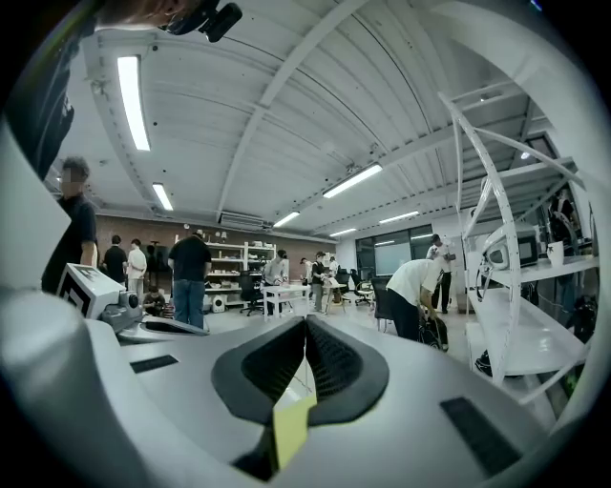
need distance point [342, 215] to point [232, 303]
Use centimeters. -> 436.5
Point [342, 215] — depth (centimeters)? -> 473.8
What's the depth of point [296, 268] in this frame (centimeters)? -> 541.5
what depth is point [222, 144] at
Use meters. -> 1.663
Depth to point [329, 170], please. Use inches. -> 96.9
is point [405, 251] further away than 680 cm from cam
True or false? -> False.
